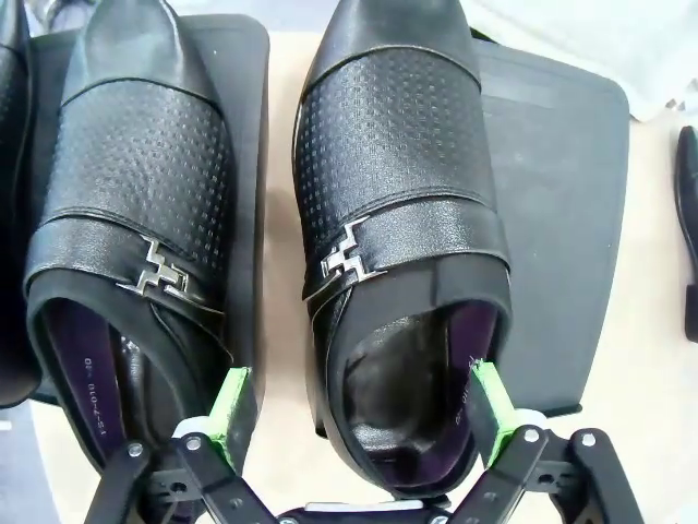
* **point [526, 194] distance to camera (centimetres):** 22.0
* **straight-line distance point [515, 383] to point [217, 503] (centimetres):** 23.3
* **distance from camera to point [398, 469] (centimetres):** 18.4
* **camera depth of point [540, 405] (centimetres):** 25.9
